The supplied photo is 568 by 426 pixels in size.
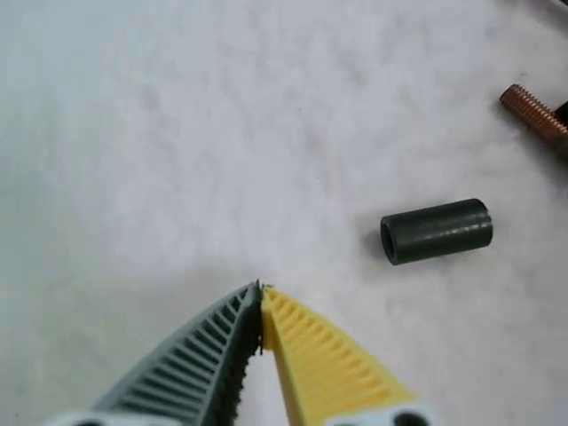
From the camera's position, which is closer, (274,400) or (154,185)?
(274,400)

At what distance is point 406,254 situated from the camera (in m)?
0.14

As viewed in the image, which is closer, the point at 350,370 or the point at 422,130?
the point at 350,370

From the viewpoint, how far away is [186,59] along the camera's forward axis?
17.6 cm

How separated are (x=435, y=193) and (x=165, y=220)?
0.347 feet

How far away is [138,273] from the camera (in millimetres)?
153

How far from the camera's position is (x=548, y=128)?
0.499ft

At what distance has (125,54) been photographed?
17.8 centimetres

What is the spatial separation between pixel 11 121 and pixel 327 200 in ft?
0.46

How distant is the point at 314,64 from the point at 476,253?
0.330 ft

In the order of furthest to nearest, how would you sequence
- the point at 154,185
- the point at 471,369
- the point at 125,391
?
the point at 154,185, the point at 471,369, the point at 125,391

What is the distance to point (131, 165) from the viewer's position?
0.16 m

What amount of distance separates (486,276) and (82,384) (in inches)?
5.93

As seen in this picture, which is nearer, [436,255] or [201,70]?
[436,255]

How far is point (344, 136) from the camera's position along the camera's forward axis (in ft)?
0.54

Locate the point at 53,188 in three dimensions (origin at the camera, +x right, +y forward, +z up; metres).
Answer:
(-0.094, 0.163, 0.010)

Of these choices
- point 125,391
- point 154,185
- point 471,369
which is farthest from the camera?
point 154,185

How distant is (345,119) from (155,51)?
0.293 ft

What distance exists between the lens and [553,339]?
0.459 ft

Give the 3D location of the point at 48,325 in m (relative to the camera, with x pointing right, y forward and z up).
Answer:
(-0.088, 0.149, -0.042)

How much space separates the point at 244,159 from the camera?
0.16 m

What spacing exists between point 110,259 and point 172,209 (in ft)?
0.10

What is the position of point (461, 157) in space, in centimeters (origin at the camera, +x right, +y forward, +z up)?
(7.0, 15.9, 2.2)
